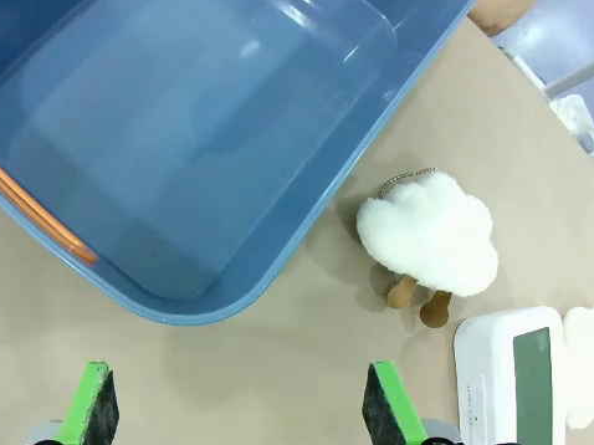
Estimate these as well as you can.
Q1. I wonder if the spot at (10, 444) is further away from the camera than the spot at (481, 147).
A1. no

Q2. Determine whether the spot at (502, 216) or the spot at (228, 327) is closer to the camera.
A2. the spot at (228, 327)

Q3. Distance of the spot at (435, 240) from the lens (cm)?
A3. 25.9 cm

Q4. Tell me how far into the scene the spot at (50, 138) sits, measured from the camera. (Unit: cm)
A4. 22.8 cm

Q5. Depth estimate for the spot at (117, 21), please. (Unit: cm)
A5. 25.2 cm

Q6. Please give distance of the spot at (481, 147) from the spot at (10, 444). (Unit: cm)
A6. 38.5 cm

